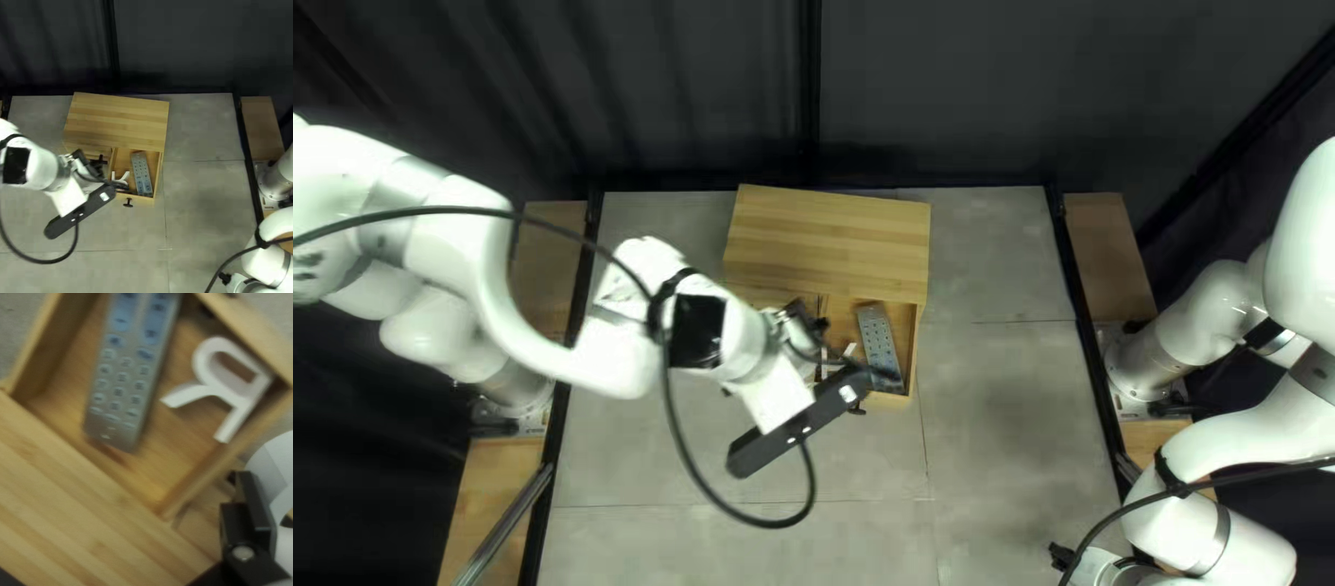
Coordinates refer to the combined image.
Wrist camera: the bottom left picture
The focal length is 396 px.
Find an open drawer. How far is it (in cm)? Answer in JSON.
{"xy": [270, 341], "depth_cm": 25.7}
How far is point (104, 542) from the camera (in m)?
0.339
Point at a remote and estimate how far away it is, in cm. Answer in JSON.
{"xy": [131, 366], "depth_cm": 30.4}
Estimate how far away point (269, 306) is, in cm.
35.0
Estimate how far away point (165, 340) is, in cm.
28.9
